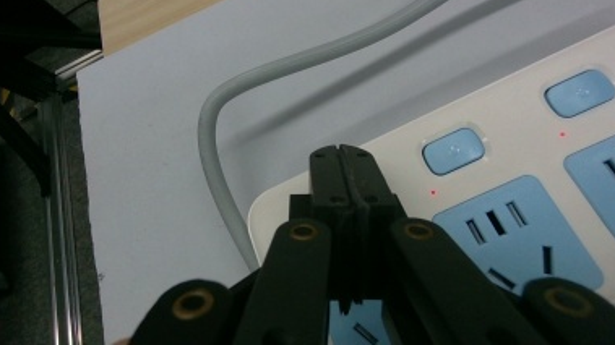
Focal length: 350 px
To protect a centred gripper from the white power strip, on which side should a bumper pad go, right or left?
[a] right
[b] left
[a] right
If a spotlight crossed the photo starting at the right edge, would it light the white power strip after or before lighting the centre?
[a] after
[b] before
[b] before
